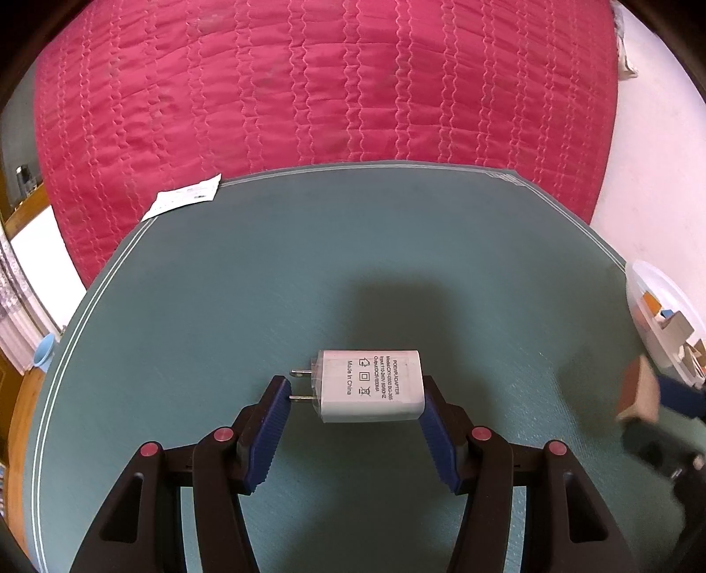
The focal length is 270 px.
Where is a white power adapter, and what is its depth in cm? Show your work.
Pixel: (369, 386)
Edges: (311, 386), (422, 386)
Size in pixels = 422 - 311 = 111 px
Actual size: about 4.7 cm
Distance = focal length * actual size / size in pixels = 270 * 4.7 / 111 = 11.4 cm
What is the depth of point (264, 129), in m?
0.417
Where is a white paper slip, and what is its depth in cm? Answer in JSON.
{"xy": [185, 199], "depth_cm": 37.7}
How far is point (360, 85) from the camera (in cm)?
39.0
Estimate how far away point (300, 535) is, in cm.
9.6
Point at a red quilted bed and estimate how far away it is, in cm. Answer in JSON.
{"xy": [331, 88], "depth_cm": 38.7}
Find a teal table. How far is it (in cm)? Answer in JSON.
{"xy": [309, 265], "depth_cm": 24.0}
